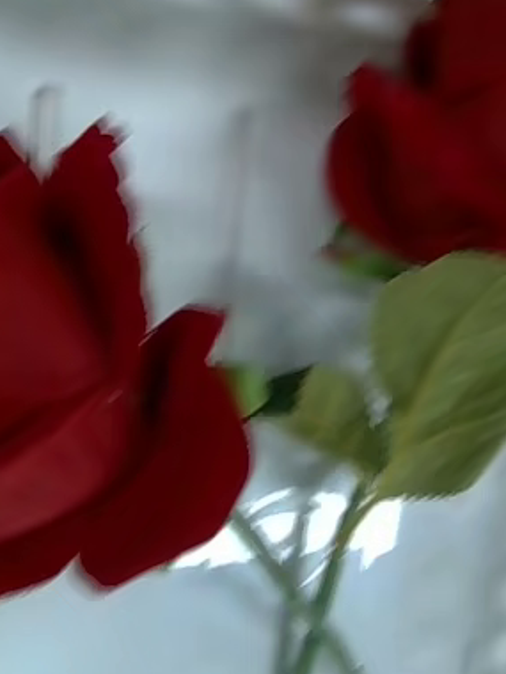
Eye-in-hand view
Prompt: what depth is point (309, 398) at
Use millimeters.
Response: The estimated depth of point (309, 398) from the camera is 186 millimeters.

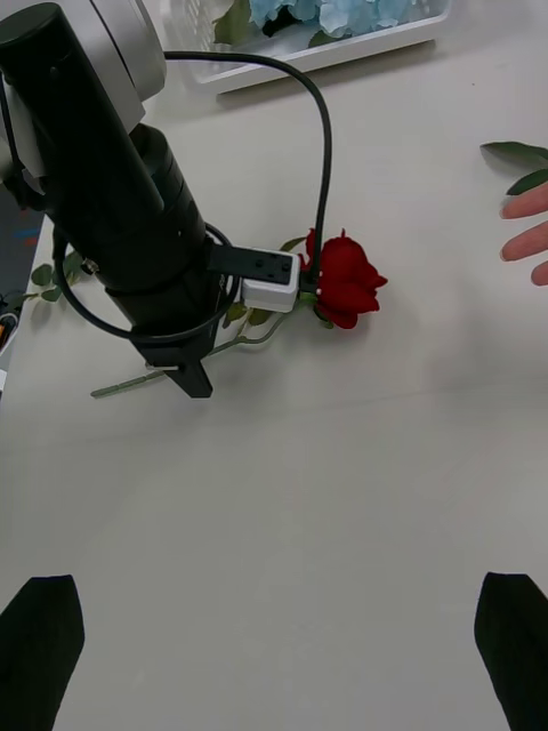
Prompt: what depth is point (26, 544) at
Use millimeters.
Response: The estimated depth of point (26, 544) from the camera is 413 millimeters.

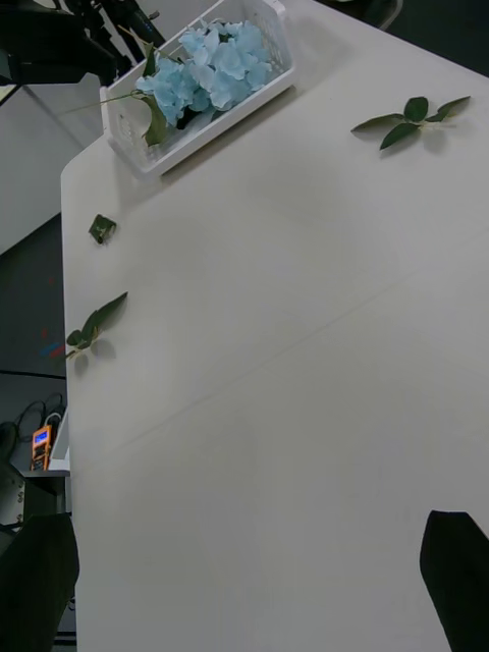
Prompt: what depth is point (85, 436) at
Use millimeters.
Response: The estimated depth of point (85, 436) from the camera is 543 millimeters.

